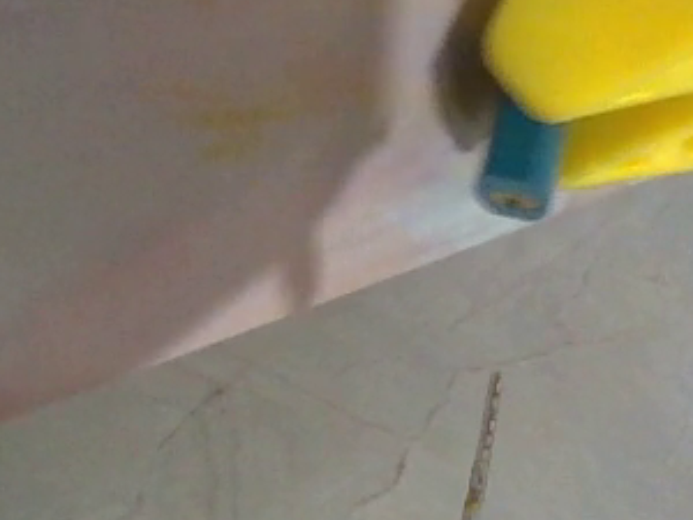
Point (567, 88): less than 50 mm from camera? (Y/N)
N

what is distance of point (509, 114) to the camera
Estimated at 12.1 cm.

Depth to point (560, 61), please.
Around 11.2 cm.

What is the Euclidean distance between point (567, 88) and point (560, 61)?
Just about 0.4 cm.

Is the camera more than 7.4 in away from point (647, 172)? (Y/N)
N

